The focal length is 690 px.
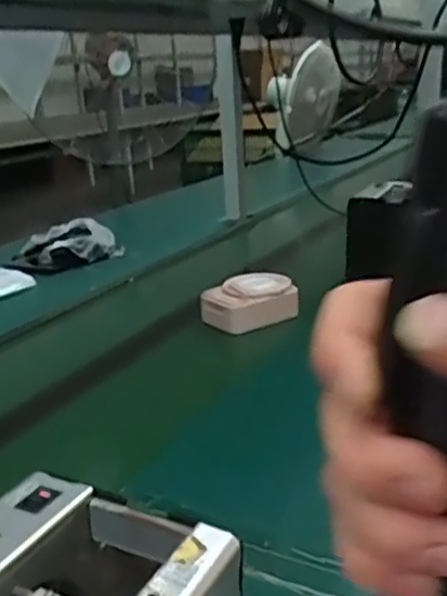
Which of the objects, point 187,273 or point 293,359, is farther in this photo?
point 187,273

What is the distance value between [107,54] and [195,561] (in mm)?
2156

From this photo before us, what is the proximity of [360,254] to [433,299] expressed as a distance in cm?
97.5

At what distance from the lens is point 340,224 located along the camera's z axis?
49.97 inches

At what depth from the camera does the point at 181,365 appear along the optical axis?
38.74 inches

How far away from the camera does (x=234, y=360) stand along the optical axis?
3.292 feet

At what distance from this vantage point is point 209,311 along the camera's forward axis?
1.01 meters

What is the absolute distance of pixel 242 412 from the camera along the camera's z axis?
1010mm

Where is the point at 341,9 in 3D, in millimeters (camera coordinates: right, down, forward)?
(169, -406, 1035)

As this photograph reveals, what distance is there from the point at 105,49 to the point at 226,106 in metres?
0.83

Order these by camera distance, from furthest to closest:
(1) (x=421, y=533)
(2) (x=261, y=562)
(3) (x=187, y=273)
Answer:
(3) (x=187, y=273) > (2) (x=261, y=562) > (1) (x=421, y=533)

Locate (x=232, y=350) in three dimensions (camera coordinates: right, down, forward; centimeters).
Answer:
(1.3, 7.7, 100.2)

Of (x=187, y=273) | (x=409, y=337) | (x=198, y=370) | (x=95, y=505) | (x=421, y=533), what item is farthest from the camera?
(x=187, y=273)

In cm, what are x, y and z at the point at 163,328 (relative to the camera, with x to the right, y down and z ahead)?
(-8.5, 4.5, 99.2)

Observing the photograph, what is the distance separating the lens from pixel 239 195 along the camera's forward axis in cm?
167.3

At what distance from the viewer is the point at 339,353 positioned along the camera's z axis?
0.19 meters

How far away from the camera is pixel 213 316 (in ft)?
3.26

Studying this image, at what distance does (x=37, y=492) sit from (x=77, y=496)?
20 mm

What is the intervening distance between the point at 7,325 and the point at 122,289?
23.2cm

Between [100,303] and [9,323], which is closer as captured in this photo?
[9,323]

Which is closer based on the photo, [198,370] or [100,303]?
[198,370]

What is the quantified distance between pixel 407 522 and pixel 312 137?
2.56 m

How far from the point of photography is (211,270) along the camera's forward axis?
137.2 centimetres
